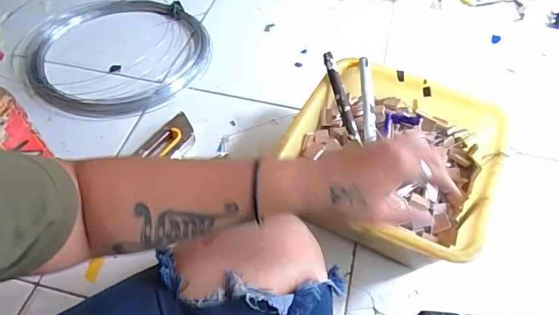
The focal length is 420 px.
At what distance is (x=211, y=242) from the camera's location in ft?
1.39

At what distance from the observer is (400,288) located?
0.56 meters

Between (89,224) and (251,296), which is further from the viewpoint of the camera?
(251,296)

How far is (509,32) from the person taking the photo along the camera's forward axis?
3.232ft

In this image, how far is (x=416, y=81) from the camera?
63.6 centimetres

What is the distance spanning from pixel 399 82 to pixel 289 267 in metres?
0.37

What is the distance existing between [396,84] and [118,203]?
465mm

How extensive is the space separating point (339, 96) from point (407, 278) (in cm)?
27.1

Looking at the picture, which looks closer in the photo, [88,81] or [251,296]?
[251,296]

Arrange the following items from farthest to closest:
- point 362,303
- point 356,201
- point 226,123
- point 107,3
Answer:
point 107,3 > point 226,123 > point 362,303 > point 356,201

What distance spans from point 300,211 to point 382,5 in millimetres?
804

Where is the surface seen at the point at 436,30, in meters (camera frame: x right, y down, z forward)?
(0.363, -0.293, 0.965)

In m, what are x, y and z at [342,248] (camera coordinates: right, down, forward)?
(0.088, 0.127, 0.584)

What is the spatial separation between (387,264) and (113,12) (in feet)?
2.53

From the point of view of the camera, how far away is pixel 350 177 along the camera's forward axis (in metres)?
0.35

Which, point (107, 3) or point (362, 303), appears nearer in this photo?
point (362, 303)

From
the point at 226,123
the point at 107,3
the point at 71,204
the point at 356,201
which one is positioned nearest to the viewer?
the point at 71,204

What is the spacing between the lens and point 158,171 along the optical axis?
13.67 inches

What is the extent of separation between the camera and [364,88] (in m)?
0.62

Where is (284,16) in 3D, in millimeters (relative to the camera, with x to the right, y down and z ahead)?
(12, -317, 944)

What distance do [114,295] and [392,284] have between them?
0.35 metres

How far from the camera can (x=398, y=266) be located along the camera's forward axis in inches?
22.96

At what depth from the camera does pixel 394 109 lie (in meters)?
0.66
